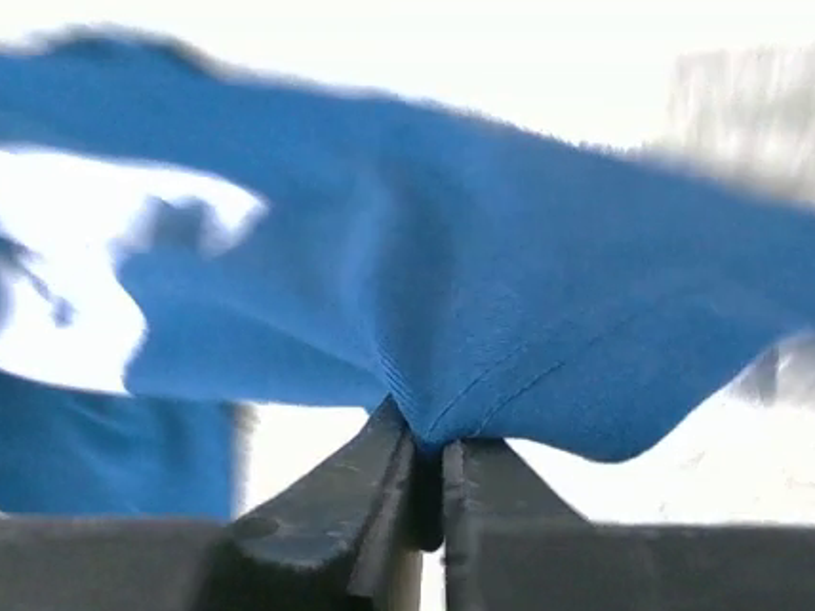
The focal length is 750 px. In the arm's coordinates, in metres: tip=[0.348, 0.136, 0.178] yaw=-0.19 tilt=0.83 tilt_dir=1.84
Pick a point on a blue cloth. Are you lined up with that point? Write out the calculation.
Blue cloth: at (160, 240)
Where the gripper would land if lowered vertically: (638, 284)
Offset right in the picture ≈ -0.222 m
Offset up in the picture ≈ 0.011 m
Picture right, in the arm's axes = (cos(yaw), sin(yaw)) = (cos(-0.19), sin(-0.19)) = (0.982, -0.189)
Picture up, in the arm's axes = (-sin(yaw), cos(yaw)) = (0.189, 0.982)
Move = offset right × picture right + offset up × picture up = -0.222 × (0.982, -0.189) + 0.011 × (0.189, 0.982) = (-0.216, 0.053) m
Goal = tip + move = (0.348, 0.136) + (-0.216, 0.053) = (0.132, 0.189) m
Distance to move = √((-0.216)² + 0.053²) = 0.222 m
Lined up (within 0.02 m)? 0.222 ≥ 0.02, so no
